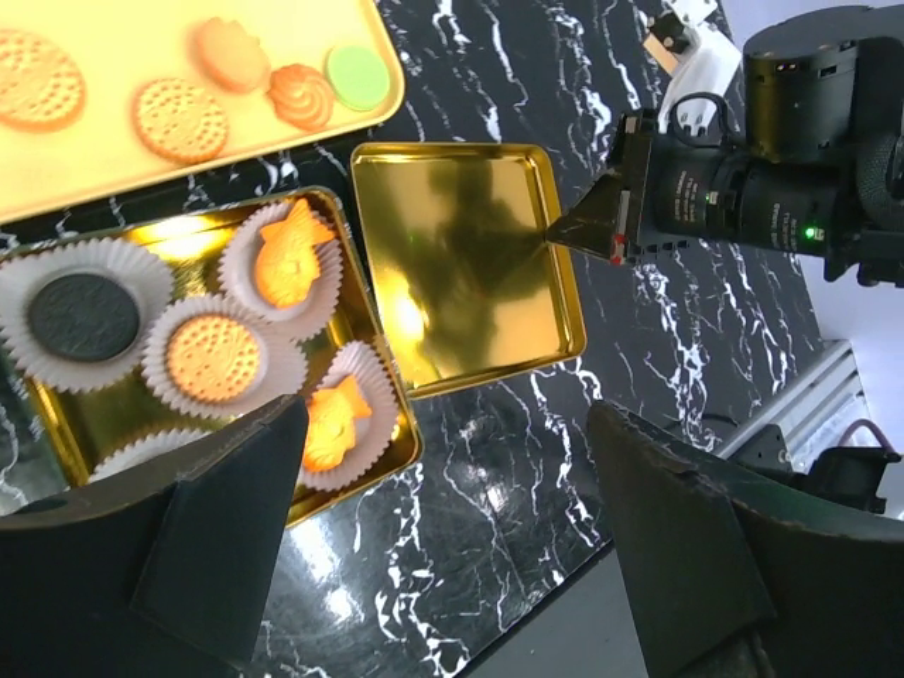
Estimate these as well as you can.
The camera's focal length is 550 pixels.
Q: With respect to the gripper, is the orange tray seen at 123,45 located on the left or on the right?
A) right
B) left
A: B
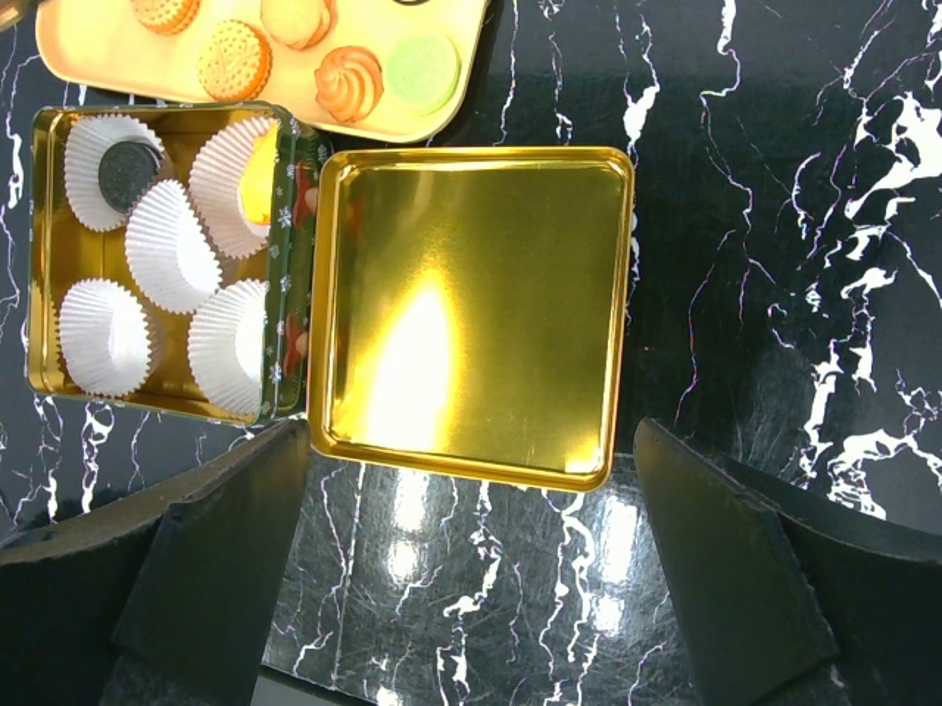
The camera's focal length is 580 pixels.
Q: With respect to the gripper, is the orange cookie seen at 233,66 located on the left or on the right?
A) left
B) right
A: A
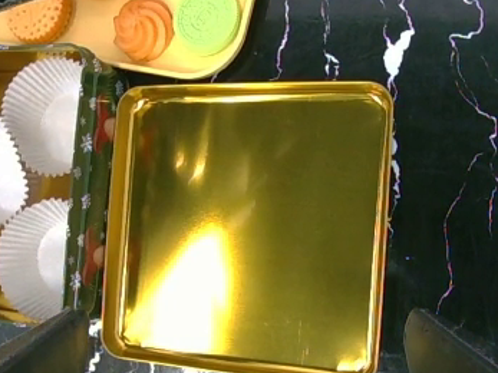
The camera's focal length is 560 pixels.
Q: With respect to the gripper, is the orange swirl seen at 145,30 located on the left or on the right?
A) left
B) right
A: A
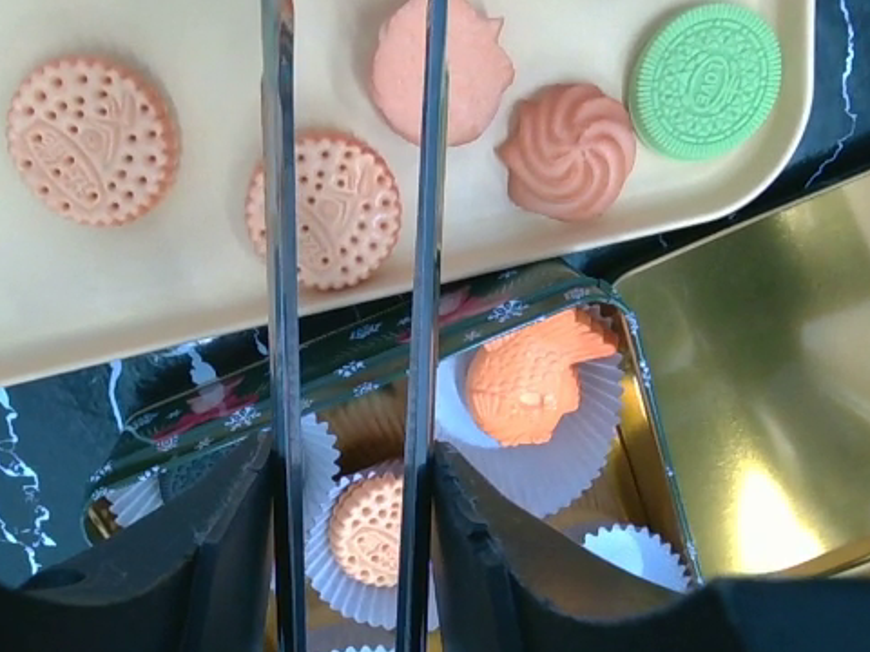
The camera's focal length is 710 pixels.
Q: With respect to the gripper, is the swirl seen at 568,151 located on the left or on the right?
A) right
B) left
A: A
